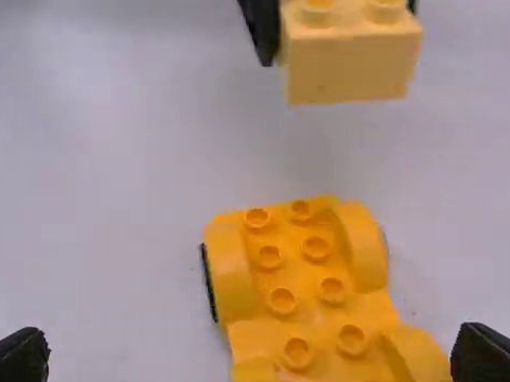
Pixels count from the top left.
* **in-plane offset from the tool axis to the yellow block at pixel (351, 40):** 2.3 cm right and 6.2 cm up
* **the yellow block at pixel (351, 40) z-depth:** 9.9 cm
